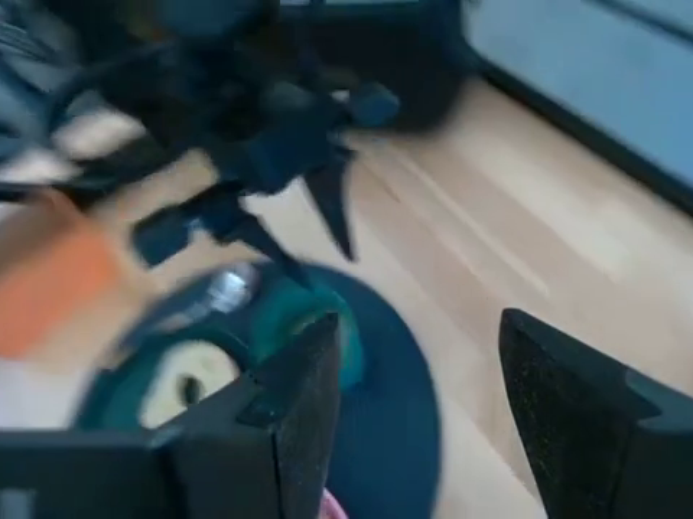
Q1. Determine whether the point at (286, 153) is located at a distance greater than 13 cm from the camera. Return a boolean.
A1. true

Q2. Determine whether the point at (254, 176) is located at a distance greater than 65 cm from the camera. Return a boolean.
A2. false

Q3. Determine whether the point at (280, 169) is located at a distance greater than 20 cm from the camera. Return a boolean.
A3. true

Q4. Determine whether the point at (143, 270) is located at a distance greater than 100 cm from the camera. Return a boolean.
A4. false

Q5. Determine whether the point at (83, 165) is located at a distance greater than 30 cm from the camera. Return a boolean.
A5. true

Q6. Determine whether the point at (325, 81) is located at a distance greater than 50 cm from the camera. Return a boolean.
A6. false

